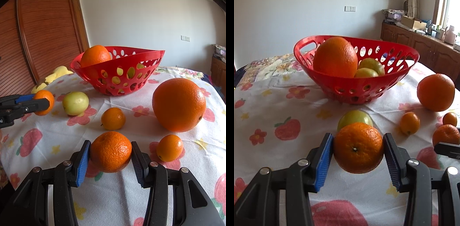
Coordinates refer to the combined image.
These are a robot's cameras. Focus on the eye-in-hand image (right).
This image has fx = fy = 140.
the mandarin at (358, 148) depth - 9.9 cm.
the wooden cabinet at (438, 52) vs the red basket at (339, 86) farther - The wooden cabinet.
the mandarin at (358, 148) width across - 4.1 cm.
